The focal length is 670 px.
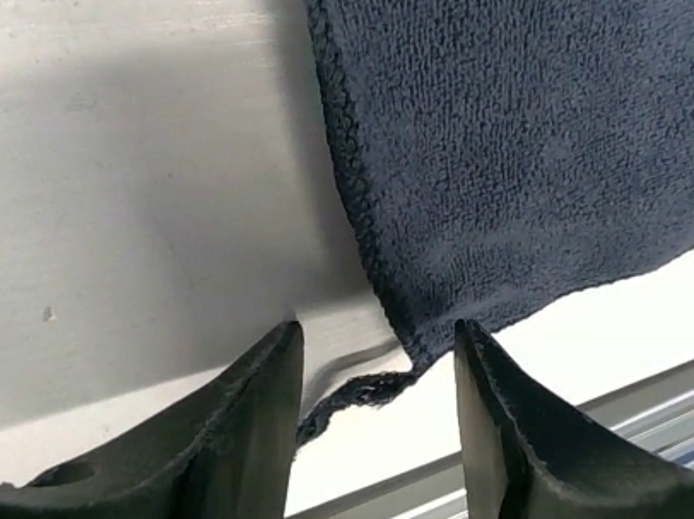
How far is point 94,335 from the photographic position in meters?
0.133

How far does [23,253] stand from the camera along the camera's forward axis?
0.116 meters

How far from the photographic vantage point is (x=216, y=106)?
0.110 metres

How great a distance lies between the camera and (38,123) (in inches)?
4.00

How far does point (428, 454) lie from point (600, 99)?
13.2 cm

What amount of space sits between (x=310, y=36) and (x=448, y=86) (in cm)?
2.6

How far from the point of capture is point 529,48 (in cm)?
11.6

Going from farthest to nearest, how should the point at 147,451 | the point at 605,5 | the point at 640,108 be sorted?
the point at 640,108 > the point at 605,5 > the point at 147,451

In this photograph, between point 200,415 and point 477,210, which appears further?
point 477,210

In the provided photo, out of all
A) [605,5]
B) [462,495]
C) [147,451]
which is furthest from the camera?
[462,495]

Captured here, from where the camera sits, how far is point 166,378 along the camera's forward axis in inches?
5.84

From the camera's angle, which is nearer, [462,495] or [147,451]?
[147,451]

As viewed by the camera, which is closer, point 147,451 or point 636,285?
point 147,451

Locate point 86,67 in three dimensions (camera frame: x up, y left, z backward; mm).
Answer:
(28, 37, -98)

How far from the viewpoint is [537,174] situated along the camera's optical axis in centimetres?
13.8

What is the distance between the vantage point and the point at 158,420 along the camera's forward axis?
0.095m

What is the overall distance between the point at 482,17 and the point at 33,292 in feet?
0.297

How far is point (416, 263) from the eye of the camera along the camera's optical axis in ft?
0.474

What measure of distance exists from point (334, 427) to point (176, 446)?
104 mm

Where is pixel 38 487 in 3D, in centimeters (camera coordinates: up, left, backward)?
(-2.3, 3.1, -7.2)

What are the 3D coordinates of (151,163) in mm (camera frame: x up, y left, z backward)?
(16, 32, -112)

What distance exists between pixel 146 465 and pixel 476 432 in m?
0.049
